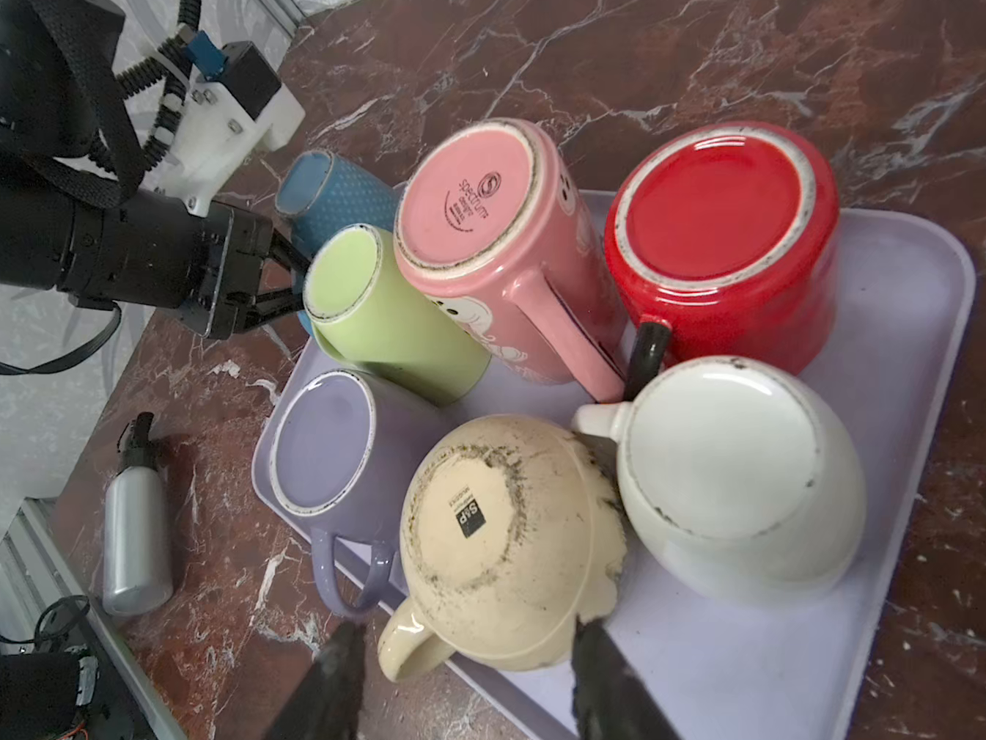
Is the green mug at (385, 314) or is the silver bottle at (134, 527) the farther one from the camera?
The farther one is the silver bottle.

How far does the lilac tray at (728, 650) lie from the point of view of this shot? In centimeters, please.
Depth: 20.8 cm.

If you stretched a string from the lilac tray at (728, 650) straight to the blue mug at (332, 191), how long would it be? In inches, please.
My estimate is 11.9 in.

